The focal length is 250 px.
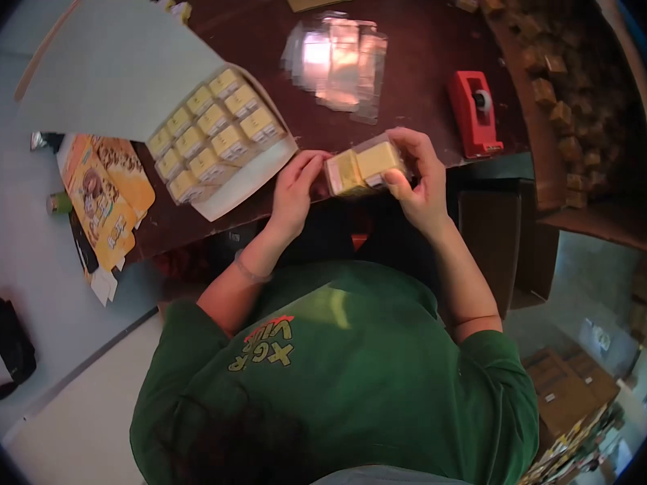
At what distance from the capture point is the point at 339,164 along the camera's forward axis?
0.278 metres

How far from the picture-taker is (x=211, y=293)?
0.351 m

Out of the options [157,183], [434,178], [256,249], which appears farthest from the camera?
[157,183]

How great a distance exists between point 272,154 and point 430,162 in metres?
0.300

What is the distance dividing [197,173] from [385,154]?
283 mm

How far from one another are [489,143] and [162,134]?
547 mm

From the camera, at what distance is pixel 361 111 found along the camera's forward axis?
0.378 m

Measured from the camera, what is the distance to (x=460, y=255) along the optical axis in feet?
1.015

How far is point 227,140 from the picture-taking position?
0.332 metres

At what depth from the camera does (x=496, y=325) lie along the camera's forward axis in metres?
0.306

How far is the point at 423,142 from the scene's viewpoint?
0.779ft

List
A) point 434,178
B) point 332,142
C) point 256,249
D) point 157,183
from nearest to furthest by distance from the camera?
1. point 434,178
2. point 256,249
3. point 332,142
4. point 157,183

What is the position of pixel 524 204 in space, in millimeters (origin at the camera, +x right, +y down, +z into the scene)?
(597, -108, 555)

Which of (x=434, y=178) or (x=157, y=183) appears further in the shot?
(x=157, y=183)

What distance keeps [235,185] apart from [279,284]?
0.203 meters

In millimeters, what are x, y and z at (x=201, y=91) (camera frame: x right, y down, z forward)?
(-199, -245, 316)

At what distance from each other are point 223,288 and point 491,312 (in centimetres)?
43.4

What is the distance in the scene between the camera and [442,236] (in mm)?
294

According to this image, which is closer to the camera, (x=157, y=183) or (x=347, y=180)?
(x=347, y=180)

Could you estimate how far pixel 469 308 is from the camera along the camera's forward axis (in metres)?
0.328

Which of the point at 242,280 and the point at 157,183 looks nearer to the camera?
the point at 242,280

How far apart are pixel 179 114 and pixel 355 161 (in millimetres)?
310

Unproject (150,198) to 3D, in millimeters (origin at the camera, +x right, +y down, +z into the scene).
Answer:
(-382, -95, 446)
